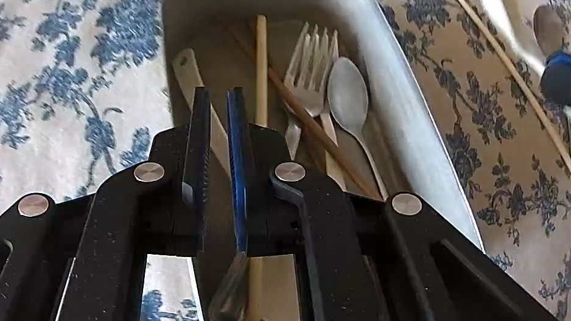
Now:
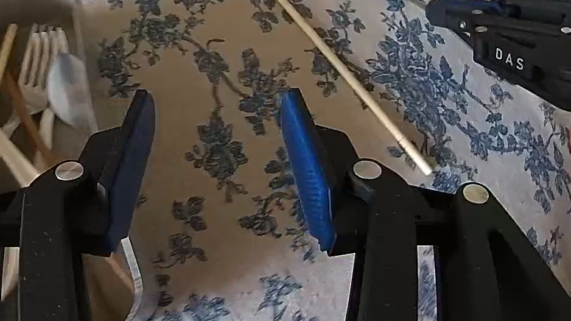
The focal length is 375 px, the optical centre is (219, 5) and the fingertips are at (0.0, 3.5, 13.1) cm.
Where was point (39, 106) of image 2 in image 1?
[316, 108]
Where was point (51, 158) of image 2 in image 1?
[342, 162]
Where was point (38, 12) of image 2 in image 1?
[289, 8]
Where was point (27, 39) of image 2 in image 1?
[295, 39]
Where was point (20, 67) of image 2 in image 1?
[286, 65]
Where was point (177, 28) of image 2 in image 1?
[415, 44]
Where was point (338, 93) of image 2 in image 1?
[527, 114]
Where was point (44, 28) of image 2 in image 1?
[317, 29]
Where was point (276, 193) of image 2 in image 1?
[499, 191]
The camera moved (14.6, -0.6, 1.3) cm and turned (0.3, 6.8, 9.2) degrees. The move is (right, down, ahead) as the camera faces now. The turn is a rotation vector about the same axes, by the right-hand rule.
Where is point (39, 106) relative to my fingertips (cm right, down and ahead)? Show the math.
Match in image 1: (316, 108)
Lens distortion: too large to triangulate
Depth ≈ 19.8 cm
Right of the camera ≈ -10.6 cm
Down from the camera ≈ 5.9 cm
Offset = (right, down, depth) - fingertips = (-10.6, 5.9, 19.8) - (0.0, 3.5, 13.1) = (-10.6, 2.4, 6.7) cm
Between the fingers? no
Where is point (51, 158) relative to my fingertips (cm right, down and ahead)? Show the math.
Match in image 1: (342, 162)
Lens distortion: too large to triangulate
Depth ≈ 17.4 cm
Right of the camera ≈ -8.9 cm
Down from the camera ≈ 8.1 cm
Offset = (right, down, depth) - fingertips = (-8.9, 8.1, 17.4) - (0.0, 3.5, 13.1) = (-8.9, 4.6, 4.3) cm
Between the fingers? no
